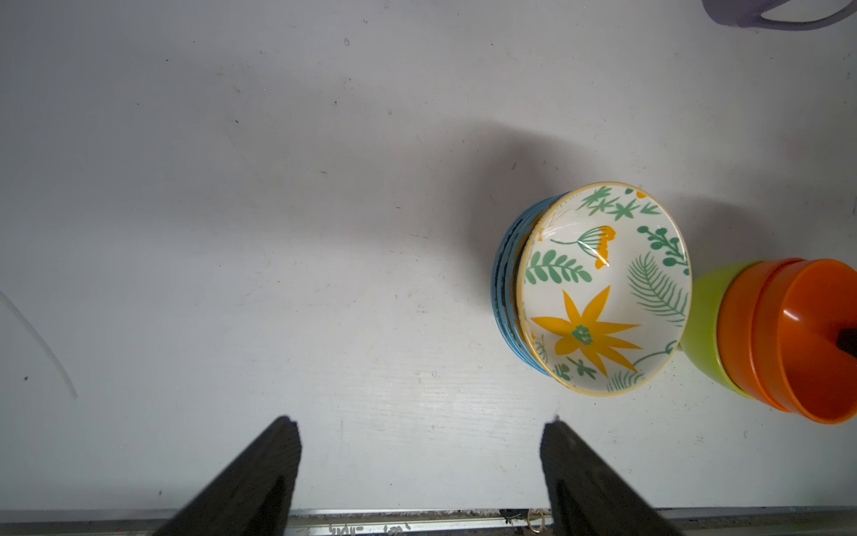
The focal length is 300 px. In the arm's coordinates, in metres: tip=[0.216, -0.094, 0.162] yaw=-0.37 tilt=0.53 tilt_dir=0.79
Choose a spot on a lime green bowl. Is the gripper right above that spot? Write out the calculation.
Lime green bowl: at (700, 325)
Spot straight below the gripper: (380, 332)
Offset right in the picture ~ 0.273 m
Offset up in the picture ~ 0.001 m
Picture right, in the arm's axes = (cos(yaw), sin(yaw)) = (cos(-0.37), sin(-0.37)) = (0.932, -0.362)
Picture up, in the arm's axes = (-sin(yaw), cos(yaw)) = (0.362, 0.932)
Move = offset right * picture right + offset up * picture up = 0.273 * (0.932, -0.362) + 0.001 * (0.362, 0.932) = (0.255, -0.098) m
Goal = tip + move = (0.216, -0.094) + (0.255, -0.098) = (0.471, -0.192) m
Distance to move = sqrt(0.255**2 + (-0.098)**2) = 0.273 m
Lined up (within 0.02 m)? 0.273 >= 0.02, so no
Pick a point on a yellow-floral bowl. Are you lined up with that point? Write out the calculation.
Yellow-floral bowl: at (603, 287)
Spot straight below the gripper: (380, 332)
Offset right in the picture ~ 0.163 m
Offset up in the picture ~ 0.034 m
Picture right, in the arm's axes = (cos(yaw), sin(yaw)) = (cos(-0.37), sin(-0.37)) = (0.932, -0.362)
Picture up, in the arm's axes = (-sin(yaw), cos(yaw)) = (0.362, 0.932)
Move = offset right * picture right + offset up * picture up = 0.163 * (0.932, -0.362) + 0.034 * (0.362, 0.932) = (0.164, -0.027) m
Goal = tip + move = (0.216, -0.094) + (0.164, -0.027) = (0.380, -0.121) m
Distance to move = sqrt(0.164**2 + (-0.027)**2) = 0.166 m
Lined up (within 0.02 m)? 0.166 >= 0.02, so no
